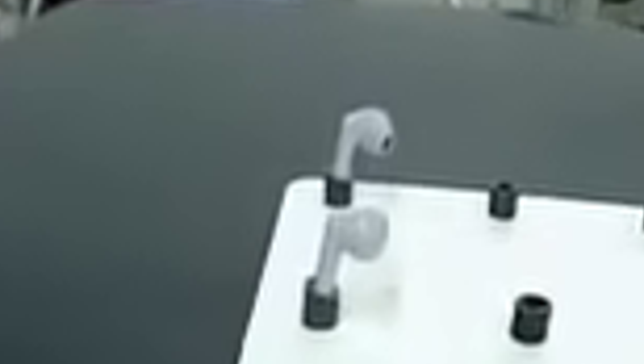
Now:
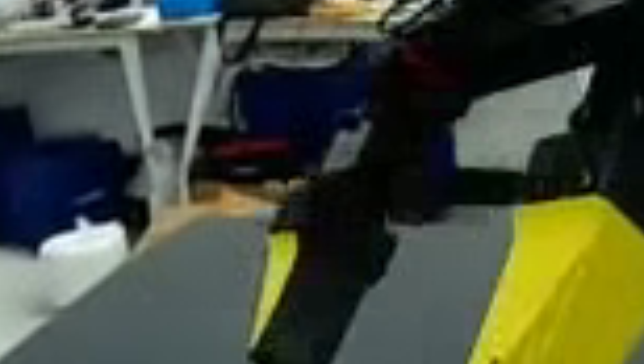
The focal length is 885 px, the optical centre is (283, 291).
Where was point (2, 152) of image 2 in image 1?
out of view
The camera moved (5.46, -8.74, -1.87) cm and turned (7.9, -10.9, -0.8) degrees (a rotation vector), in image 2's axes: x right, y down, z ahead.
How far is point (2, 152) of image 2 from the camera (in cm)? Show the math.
In image 1: out of view, so can't triangulate
Estimated depth ~ 302.9 cm
